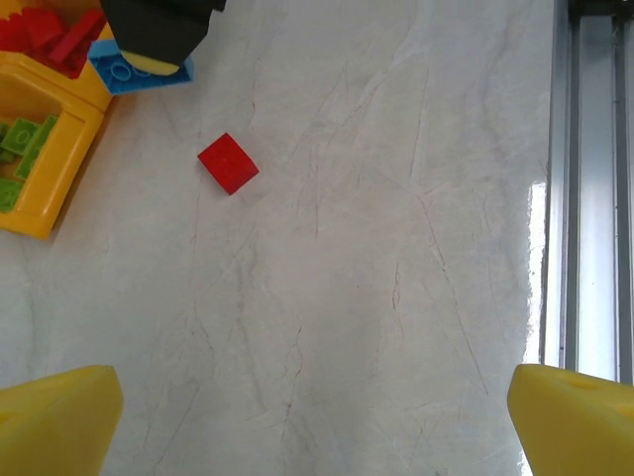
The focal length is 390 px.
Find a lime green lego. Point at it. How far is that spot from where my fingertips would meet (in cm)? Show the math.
Where the fingertips would meet: pixel (314, 386), depth: about 9.3 cm
Lime green lego: pixel (32, 151), depth: about 34.1 cm
Ahead = object depth - fingertip depth = 34.1 - 9.3 = 24.8 cm
Right of the fingertips: about -24.8 cm
Down from the fingertips: about -11.3 cm
Total distance = sqrt(ahead^2 + right^2 + down^2) = sqrt(24.8^2 + (-24.8)^2 + (-11.3)^2) = 36.8 cm
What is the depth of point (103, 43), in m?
0.266
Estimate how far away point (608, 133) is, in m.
0.274
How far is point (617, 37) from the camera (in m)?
0.297
